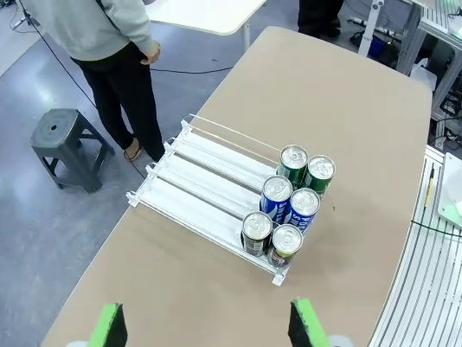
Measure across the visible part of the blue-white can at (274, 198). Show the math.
Physical span ≈ 4.8 cm
Edge pixels: (261, 195), (288, 202)
Span in pixels = √((288 − 261)² + (202 − 195)²) = 28 px
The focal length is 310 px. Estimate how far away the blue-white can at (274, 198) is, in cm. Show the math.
Distance = focal length × physical span / span in pixels = 310 × 4.8 / 28 = 53.1 cm
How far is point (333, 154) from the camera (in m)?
0.70
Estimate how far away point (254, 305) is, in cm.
58.8
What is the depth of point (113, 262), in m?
0.65
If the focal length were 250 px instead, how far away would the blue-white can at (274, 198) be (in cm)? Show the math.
Distance = focal length × physical span / span in pixels = 250 × 4.8 / 28 = 42.9 cm
